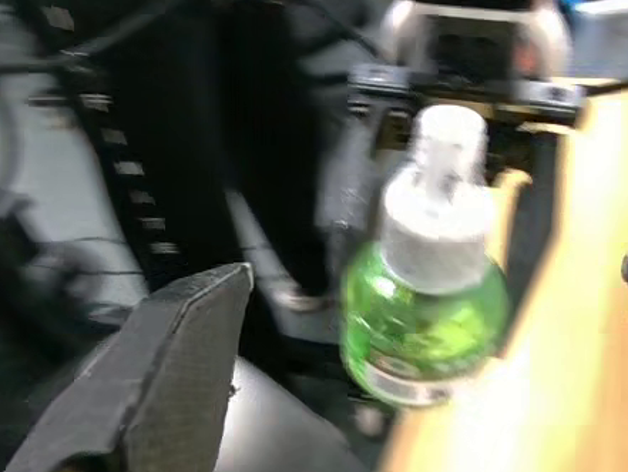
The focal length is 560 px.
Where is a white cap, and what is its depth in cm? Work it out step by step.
Pixel: (439, 204)
Opposite edges: (431, 292), (446, 106)
Apparent size = √((446 - 431)² + (292 - 106)²) = 187 px
True size ≈ 4.4 cm
Distance = focal length × true size / apparent size = 560 × 4.4 / 187 = 13.2 cm
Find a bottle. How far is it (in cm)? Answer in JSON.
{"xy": [423, 290], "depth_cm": 13.3}
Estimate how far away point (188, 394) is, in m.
0.07
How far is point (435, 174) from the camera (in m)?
0.12
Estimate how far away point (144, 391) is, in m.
0.06
